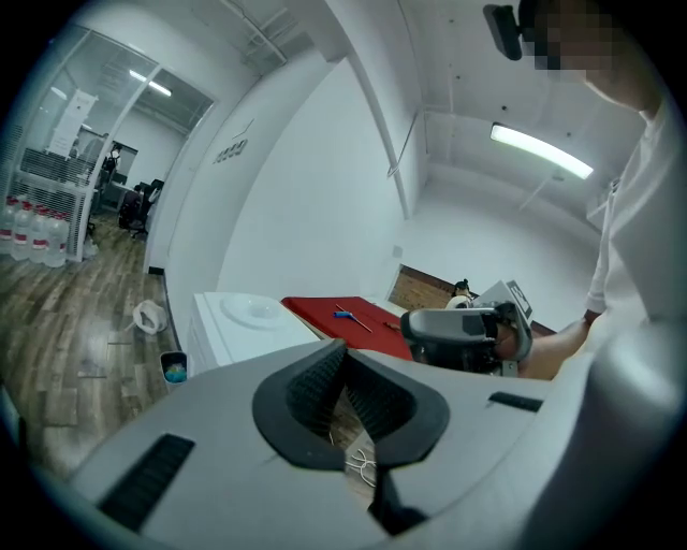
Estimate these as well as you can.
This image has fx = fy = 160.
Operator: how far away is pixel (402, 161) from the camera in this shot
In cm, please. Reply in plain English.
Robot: About 135 centimetres.
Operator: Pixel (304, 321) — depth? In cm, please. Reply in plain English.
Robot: Roughly 82 centimetres from the viewpoint.
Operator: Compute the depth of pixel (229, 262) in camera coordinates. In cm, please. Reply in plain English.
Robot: Looks like 57 centimetres.
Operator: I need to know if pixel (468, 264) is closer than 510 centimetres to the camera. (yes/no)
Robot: yes
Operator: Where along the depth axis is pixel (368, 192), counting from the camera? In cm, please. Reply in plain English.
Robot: Roughly 121 centimetres from the viewpoint.
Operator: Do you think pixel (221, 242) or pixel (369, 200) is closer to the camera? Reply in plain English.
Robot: That's pixel (221, 242).
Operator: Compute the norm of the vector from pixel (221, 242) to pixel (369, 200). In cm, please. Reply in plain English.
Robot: Estimated: 111 centimetres.
